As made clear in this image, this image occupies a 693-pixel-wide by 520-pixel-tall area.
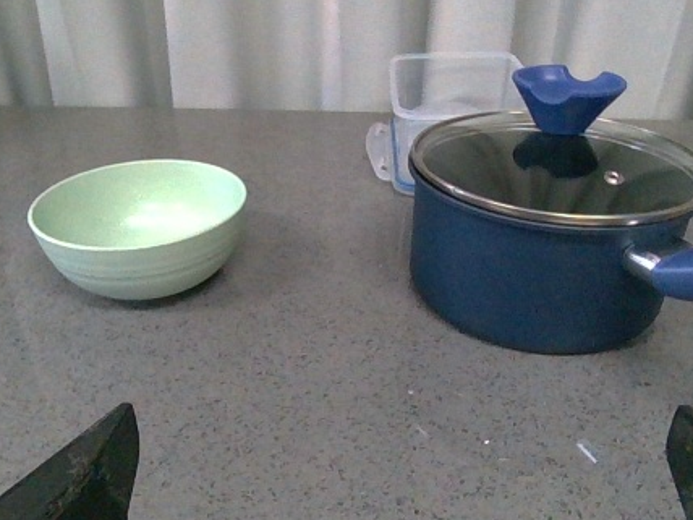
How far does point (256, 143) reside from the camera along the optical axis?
2.198 feet

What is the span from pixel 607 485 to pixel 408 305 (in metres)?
0.16

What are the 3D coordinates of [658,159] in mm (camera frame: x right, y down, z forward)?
(177, -57, 368)

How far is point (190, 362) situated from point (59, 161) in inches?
14.62

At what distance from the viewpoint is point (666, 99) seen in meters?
0.76

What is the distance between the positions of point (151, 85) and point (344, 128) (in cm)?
25.6

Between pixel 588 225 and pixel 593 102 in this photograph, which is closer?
pixel 588 225

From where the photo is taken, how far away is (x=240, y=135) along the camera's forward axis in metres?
0.69

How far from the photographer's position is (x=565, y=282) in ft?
1.08

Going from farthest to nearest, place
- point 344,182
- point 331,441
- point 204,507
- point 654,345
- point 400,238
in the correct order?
point 344,182
point 400,238
point 654,345
point 331,441
point 204,507

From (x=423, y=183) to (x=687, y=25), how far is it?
53.3cm

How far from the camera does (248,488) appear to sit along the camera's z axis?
10.85 inches

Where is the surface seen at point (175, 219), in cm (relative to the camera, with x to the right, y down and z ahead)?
(-12.5, -3.0, 47.2)

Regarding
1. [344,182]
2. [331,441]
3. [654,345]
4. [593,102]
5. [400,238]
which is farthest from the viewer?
[344,182]

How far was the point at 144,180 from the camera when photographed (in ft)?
1.53

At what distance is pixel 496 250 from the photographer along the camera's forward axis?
1.099 ft

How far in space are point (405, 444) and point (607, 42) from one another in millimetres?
588

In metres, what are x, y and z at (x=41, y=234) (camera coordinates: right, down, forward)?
(-0.176, -0.015, 0.368)

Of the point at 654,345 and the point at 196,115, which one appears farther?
the point at 196,115

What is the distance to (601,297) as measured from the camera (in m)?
0.34

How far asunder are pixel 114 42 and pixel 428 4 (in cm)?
35.9

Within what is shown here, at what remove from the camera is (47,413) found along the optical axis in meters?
0.32
